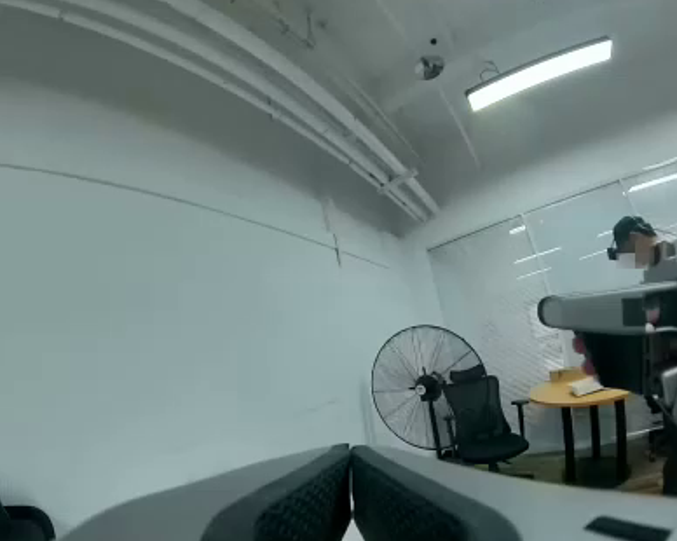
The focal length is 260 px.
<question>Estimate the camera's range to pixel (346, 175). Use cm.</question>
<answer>272.1</answer>
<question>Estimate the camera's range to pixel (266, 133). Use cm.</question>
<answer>190.0</answer>
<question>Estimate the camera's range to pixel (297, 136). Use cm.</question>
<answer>224.8</answer>
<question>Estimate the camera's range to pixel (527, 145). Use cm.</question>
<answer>242.4</answer>
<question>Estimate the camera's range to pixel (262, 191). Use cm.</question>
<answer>164.8</answer>
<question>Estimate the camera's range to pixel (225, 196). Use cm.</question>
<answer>140.2</answer>
